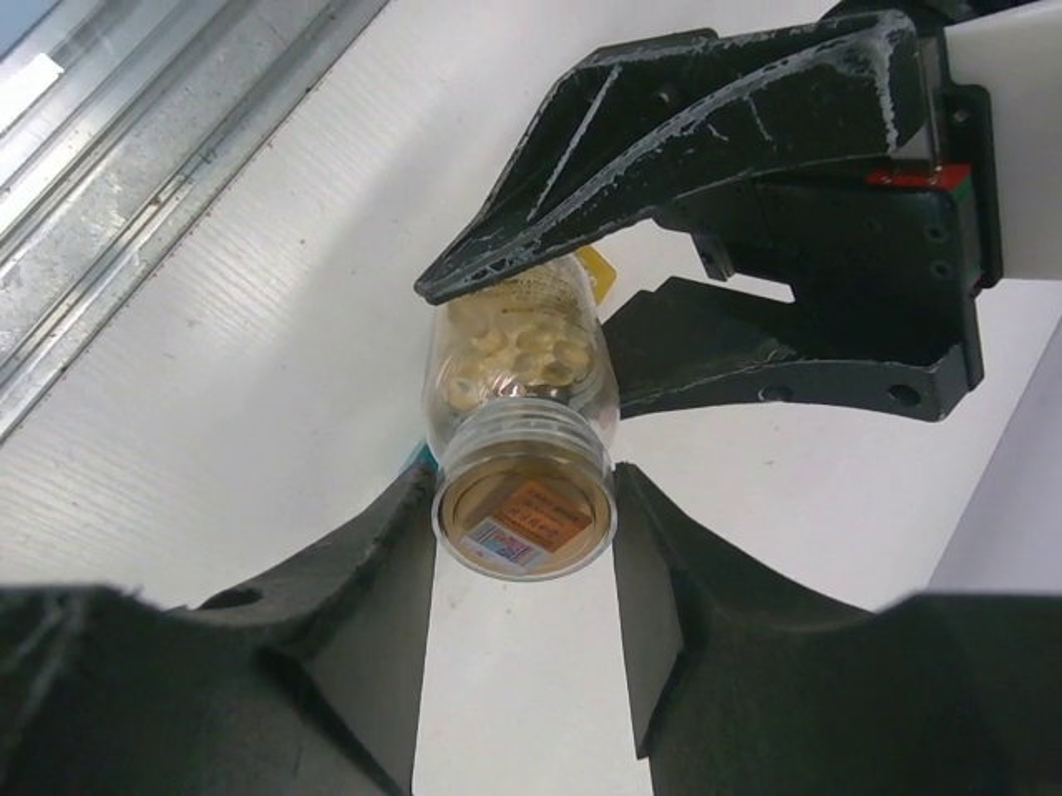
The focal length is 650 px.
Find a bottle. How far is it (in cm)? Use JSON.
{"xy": [521, 393], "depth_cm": 14.4}
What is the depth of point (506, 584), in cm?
40.6
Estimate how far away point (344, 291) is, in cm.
33.5
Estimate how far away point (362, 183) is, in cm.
33.2
